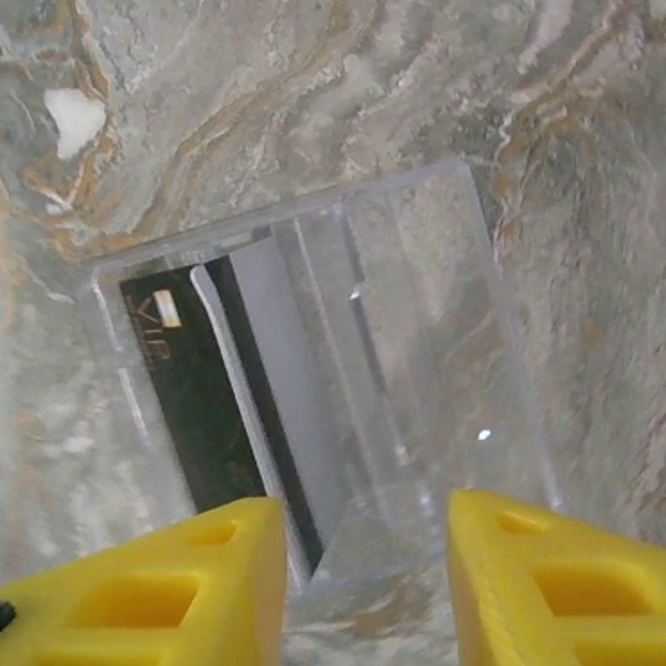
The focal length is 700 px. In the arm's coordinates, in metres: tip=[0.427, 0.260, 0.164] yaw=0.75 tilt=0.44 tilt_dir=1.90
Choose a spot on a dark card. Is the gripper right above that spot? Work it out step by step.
Dark card: pixel (200, 404)
Where the gripper would land: (290, 364)
Gap right in the image: about -0.027 m
Gap up in the image: about -0.009 m
Image right, in the arm's axes = (cos(yaw), sin(yaw)) = (cos(0.75), sin(0.75)) = (0.732, 0.682)
Image up, in the arm's axes = (-sin(yaw), cos(yaw)) = (-0.682, 0.732)
Move = gap right * image right + gap up * image up = -0.027 * (0.732, 0.682) + (-0.009) * (-0.682, 0.732) = (-0.014, -0.025) m
Goal = tip + move = (0.427, 0.260) + (-0.014, -0.025) = (0.413, 0.235) m
Length of the move = sqrt((-0.014)^2 + (-0.025)^2) = 0.029 m
Lined up (within 0.02 m)? 0.029 >= 0.02, so no
